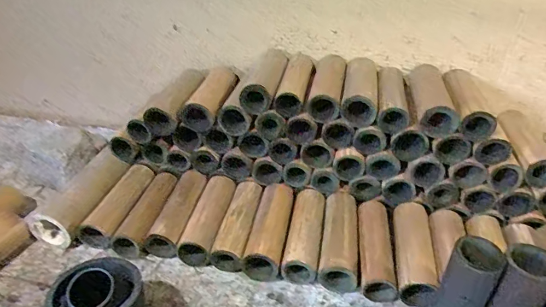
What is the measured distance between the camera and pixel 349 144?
67.5 cm

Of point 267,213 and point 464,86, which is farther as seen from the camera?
point 464,86

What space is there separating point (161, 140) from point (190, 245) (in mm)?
231

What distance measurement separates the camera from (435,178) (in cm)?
67.3

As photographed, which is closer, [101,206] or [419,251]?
[419,251]

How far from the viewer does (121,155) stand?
76.3 centimetres

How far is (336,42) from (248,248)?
1.406 ft

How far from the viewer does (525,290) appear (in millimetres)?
450

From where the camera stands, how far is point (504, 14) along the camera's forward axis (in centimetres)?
68.6

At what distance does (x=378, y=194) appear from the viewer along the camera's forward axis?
0.706m

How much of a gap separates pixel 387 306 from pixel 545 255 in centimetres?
22.8

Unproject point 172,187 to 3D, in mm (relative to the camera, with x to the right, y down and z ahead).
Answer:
(-185, 63, 738)

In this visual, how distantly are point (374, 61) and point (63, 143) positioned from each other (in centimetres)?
59.0

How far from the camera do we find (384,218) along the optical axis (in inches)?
26.84

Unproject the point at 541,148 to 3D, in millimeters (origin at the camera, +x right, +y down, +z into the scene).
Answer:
(437, -8, 655)

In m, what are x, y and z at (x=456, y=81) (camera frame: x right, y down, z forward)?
(0.338, -0.133, 0.740)

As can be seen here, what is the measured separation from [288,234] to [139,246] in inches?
9.26

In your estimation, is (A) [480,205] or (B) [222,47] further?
(B) [222,47]

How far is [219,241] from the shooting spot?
61.6 centimetres

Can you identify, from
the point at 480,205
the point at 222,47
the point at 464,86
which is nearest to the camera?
the point at 480,205

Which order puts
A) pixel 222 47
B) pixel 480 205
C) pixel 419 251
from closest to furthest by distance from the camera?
pixel 419 251
pixel 480 205
pixel 222 47

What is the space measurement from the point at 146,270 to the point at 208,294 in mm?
112

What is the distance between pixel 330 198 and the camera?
0.722 meters
